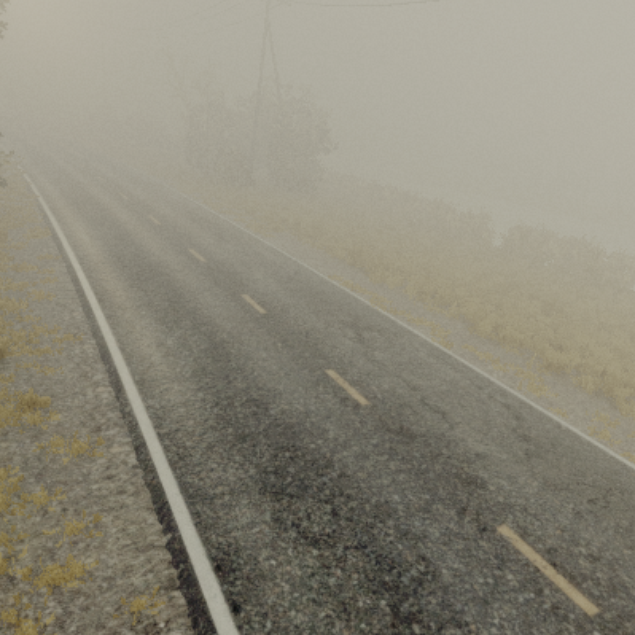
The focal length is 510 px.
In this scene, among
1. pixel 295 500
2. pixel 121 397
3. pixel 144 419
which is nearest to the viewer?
pixel 295 500

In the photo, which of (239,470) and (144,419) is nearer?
(239,470)

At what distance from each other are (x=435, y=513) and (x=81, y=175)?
104ft

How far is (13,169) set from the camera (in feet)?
106

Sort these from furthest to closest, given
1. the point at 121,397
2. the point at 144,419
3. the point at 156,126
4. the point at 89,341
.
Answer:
the point at 156,126 > the point at 89,341 > the point at 121,397 > the point at 144,419

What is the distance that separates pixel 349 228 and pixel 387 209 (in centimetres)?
1004

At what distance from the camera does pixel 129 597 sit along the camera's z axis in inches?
207

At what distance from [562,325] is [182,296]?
11580 millimetres

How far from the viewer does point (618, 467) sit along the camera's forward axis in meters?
8.02

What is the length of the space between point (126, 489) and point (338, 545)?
2.98 meters

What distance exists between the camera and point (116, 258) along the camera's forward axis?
16.8m

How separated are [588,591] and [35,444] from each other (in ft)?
25.3

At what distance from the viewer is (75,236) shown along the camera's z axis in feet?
62.4

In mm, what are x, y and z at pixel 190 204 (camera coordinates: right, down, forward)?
(-6418, -5633, 28272)

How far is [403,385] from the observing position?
10.1 meters

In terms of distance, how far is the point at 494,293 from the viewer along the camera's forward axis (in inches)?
692

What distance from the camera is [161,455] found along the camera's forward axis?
7404 mm

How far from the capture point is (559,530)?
20.5 ft

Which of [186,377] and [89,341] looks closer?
[186,377]

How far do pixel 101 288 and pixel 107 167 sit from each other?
87.4 feet
